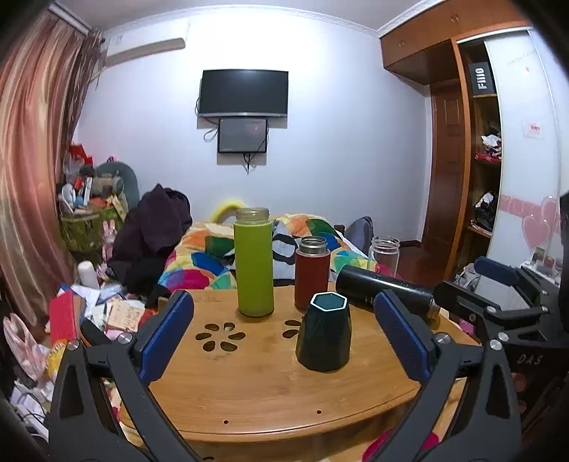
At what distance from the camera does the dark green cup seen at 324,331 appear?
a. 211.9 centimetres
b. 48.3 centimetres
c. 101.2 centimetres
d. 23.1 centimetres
d. 23.1 centimetres
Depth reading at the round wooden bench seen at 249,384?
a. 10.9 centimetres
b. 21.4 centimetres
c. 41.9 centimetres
b. 21.4 centimetres
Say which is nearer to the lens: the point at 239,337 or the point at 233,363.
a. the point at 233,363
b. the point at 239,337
a. the point at 233,363
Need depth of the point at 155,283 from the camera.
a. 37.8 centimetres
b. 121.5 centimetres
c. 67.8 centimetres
c. 67.8 centimetres
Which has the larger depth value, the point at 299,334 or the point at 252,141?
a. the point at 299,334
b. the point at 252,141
b. the point at 252,141
